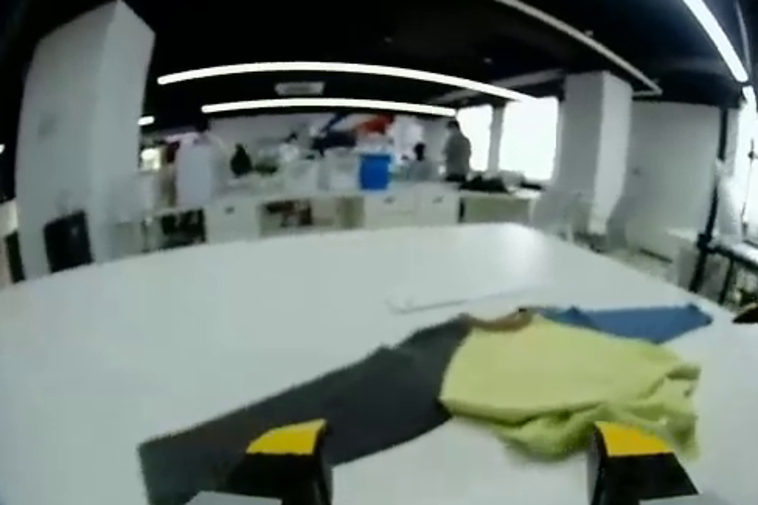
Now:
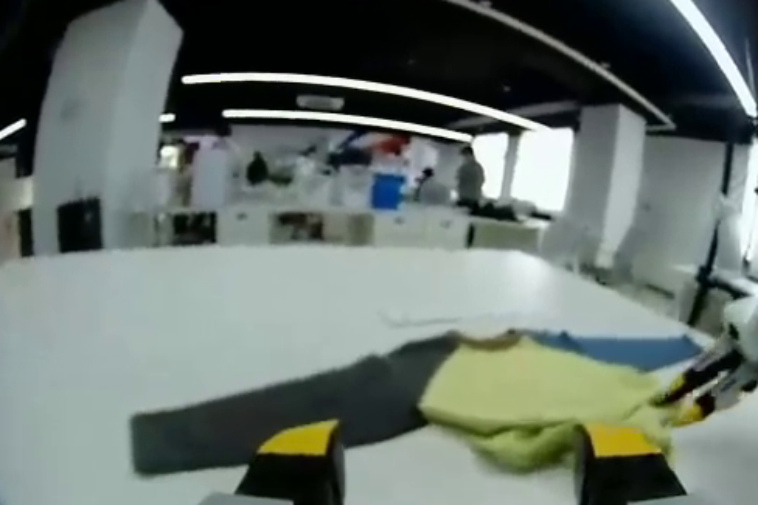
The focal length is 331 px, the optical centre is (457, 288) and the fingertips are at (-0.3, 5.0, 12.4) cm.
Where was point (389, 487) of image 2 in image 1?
[406, 483]
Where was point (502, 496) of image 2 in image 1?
[531, 486]
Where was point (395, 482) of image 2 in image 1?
[414, 478]
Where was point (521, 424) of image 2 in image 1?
[547, 411]
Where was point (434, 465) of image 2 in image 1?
[462, 461]
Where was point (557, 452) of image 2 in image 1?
[587, 435]
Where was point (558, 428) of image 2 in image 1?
[588, 412]
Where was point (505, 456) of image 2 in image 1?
[538, 444]
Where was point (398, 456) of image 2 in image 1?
[424, 454]
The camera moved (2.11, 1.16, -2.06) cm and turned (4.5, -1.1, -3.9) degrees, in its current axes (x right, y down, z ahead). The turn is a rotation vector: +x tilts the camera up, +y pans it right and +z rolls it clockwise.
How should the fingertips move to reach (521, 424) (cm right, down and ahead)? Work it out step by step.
Match in image 1: (547, 411)
Lens distortion: too large to triangulate
Depth ≈ 30.1 cm
Right of the camera ≈ 6.3 cm
Down from the camera ≈ 13.4 cm
From the fingertips = (right, down, depth) − fingertips = (6.3, 13.4, 30.1) − (-0.3, 5.0, 12.4) = (6.6, 8.4, 17.7) cm
Between the fingers? no
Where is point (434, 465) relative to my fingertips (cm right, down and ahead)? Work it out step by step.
Match in image 1: (462, 461)
Lens distortion: large, but it mostly cancels out here
Corrected for the turn = (462, 461) rotated by (-4.5, 1.1, 3.9) degrees = (455, 496)
Parallax in y = 496 − 465 = 31 px
Pixels from centre = 496 − 288 = 208 px
Depth = (focal length × move down − pixels from centre × move ahead) / parallax = (331 × 1.16 − 208 × (-2.06)) / 31 = (383.96 − (-428.48)) / 31 = 812.44 / 31 = 26.2 cm
Right of the camera ≈ -2.0 cm
Down from the camera ≈ 15.7 cm
From the fingertips = (right, down, depth) − fingertips = (-2.0, 15.7, 26.2) − (-0.3, 5.0, 12.4) = (-1.7, 10.7, 13.8) cm
Between the fingers? no
